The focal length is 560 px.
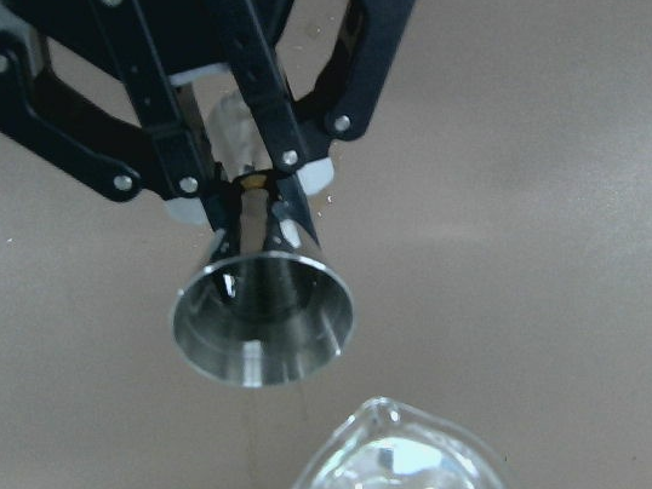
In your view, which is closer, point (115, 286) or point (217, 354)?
point (217, 354)

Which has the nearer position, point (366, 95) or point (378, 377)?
point (366, 95)

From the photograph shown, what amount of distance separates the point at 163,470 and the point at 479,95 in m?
0.33

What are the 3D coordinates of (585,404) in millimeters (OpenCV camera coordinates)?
(182, 113, 388)

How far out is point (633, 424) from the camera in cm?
39.4

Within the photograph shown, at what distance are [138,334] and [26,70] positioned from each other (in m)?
0.26

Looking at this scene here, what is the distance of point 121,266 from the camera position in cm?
35.0

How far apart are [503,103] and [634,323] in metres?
0.18

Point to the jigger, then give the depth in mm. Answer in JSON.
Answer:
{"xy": [263, 317], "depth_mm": 167}

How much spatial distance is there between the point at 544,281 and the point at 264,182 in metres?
0.26

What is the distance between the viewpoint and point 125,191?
0.506 ft

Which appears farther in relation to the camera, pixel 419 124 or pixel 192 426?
pixel 192 426

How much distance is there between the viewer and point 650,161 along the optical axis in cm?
33.7

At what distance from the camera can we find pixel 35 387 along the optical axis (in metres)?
0.37

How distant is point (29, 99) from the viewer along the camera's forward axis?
0.14m

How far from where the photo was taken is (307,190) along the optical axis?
166 millimetres

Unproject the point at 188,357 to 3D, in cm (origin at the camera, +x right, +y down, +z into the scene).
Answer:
(-3.6, 3.0, 15.0)

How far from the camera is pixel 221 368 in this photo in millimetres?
159
